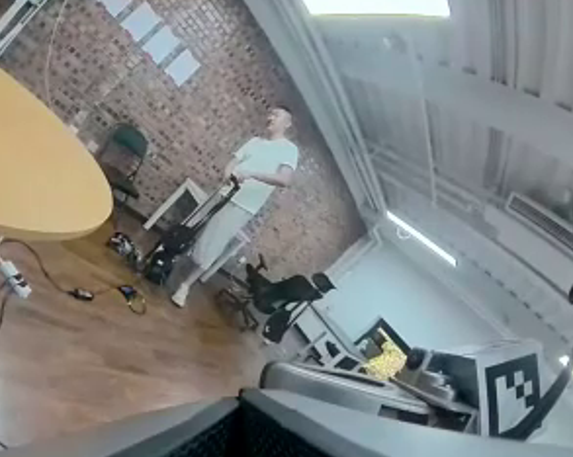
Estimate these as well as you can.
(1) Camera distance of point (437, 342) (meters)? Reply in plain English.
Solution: From the lens, point (437, 342) is about 4.14 m away.
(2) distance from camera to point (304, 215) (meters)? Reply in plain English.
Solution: In camera coordinates, point (304, 215) has a depth of 4.39 m.
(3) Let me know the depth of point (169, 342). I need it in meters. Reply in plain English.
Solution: Point (169, 342) is at a depth of 1.72 m.
